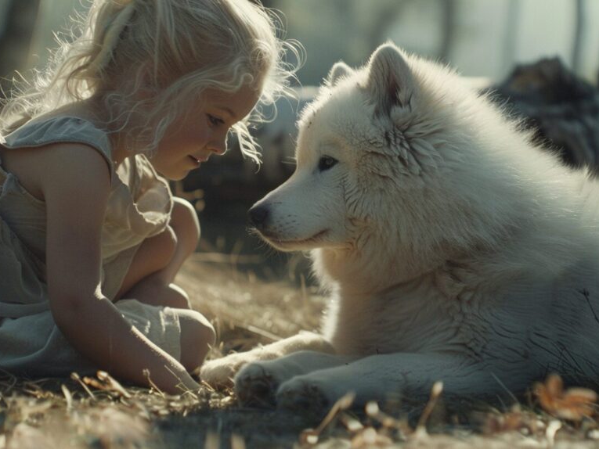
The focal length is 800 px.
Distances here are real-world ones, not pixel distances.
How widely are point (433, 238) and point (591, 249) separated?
0.55 meters

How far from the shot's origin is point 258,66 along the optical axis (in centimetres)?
303

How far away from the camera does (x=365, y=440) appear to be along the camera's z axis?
1771 millimetres

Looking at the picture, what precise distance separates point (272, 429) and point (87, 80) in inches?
61.8

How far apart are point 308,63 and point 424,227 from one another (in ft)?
84.3

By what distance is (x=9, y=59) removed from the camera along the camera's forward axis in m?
10.1

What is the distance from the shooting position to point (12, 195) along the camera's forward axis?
9.02ft

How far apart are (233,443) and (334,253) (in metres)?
1.35

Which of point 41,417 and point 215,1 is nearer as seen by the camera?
point 41,417

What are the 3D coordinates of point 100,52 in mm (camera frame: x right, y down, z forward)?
(-722, -624, 2870)

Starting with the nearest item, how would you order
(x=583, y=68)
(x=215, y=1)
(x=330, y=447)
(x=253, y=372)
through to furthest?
(x=330, y=447) → (x=253, y=372) → (x=215, y=1) → (x=583, y=68)

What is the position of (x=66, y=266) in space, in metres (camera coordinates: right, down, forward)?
(-0.73, 0.13, 2.47)

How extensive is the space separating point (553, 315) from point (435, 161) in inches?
25.0

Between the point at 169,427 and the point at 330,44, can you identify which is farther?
the point at 330,44

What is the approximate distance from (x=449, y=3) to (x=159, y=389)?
33003mm

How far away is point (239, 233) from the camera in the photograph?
6767mm

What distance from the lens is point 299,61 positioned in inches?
133

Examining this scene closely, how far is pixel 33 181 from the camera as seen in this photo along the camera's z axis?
270cm

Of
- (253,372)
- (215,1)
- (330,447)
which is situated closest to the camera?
(330,447)

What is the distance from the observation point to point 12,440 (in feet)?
5.88

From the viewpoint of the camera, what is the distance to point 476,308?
2615mm

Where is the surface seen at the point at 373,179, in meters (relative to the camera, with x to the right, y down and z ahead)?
(0.25, -0.15, 2.75)

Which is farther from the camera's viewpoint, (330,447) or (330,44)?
(330,44)
